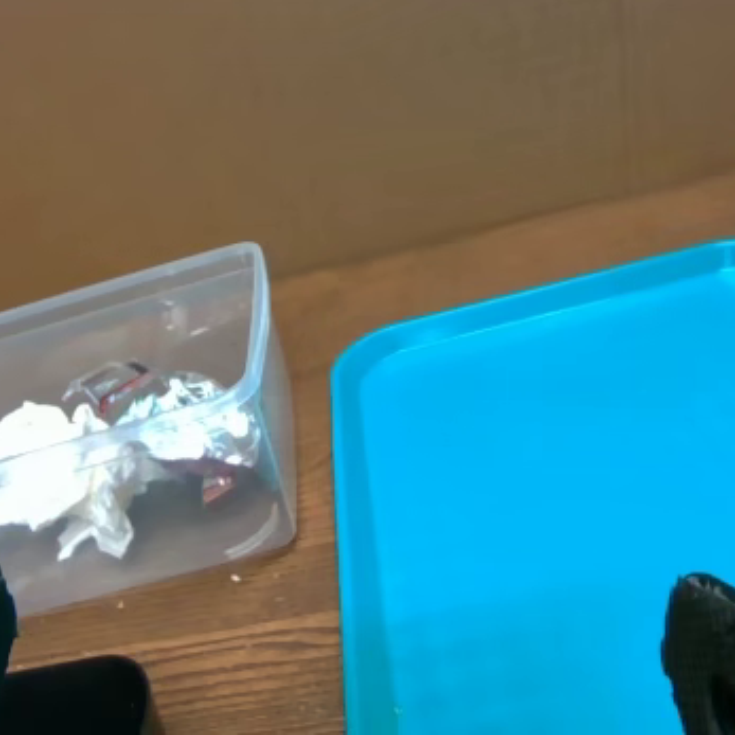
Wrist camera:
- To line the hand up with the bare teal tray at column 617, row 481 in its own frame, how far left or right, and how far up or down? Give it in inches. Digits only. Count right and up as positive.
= [5.0, -4.7]
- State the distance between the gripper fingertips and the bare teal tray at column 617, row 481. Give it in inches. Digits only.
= 10.1
